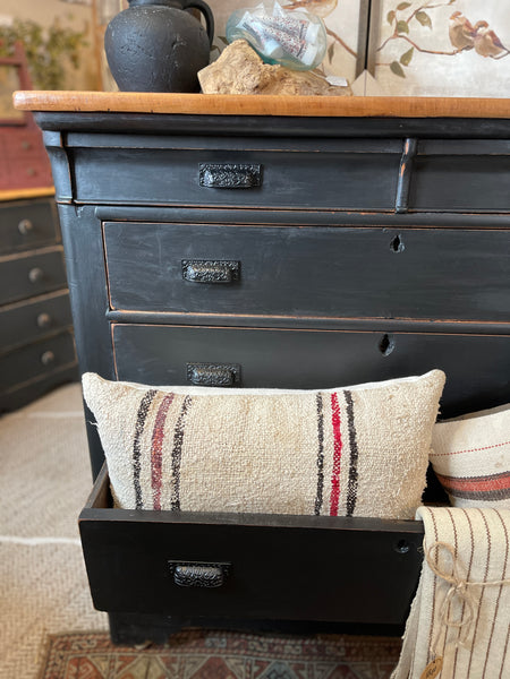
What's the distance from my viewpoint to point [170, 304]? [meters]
1.18 m

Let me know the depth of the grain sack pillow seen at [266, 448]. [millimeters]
1009 mm

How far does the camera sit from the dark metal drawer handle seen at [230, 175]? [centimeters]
109 cm

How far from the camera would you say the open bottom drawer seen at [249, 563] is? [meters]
1.03 m

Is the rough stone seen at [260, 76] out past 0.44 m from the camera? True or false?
True

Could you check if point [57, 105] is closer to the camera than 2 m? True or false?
True

